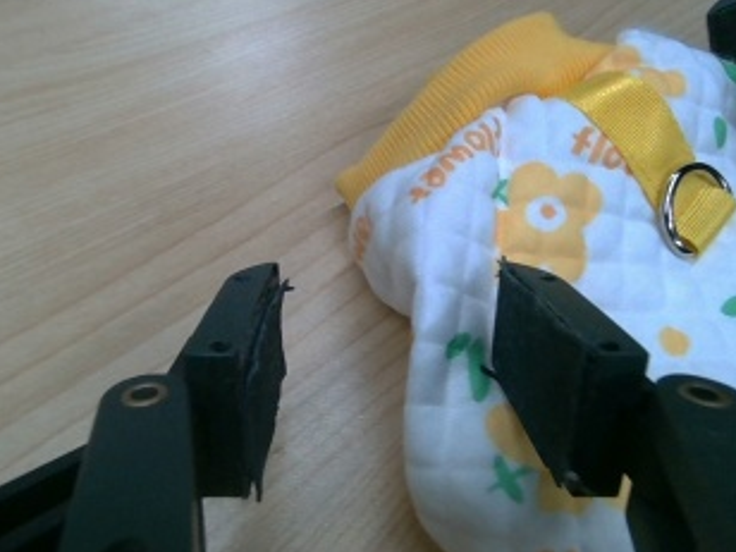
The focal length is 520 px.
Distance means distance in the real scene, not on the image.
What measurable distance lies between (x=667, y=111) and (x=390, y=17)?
0.443ft

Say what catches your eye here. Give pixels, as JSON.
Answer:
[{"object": "metal D-ring", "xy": [696, 209]}]

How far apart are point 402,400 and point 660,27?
8.97 inches

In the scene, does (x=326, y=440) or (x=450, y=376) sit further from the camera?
(x=326, y=440)

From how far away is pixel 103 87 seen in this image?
0.596ft

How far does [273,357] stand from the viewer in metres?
0.096

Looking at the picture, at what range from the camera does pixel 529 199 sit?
0.120 meters

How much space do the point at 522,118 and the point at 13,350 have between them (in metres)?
0.142

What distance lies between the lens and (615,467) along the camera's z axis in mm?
74

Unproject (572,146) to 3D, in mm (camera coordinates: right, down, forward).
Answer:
(48, -31, 126)

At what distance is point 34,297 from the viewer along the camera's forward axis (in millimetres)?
136

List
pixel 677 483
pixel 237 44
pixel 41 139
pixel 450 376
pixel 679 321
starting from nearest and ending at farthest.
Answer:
pixel 677 483
pixel 450 376
pixel 679 321
pixel 41 139
pixel 237 44

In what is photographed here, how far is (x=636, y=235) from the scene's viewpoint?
4.95 inches

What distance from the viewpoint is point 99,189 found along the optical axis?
0.158 m

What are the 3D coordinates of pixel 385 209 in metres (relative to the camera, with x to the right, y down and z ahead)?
(0.004, -0.016, 0.125)

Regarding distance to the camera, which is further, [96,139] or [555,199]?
[96,139]

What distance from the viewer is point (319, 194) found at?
0.169 meters

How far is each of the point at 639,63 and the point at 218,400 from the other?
0.135 metres
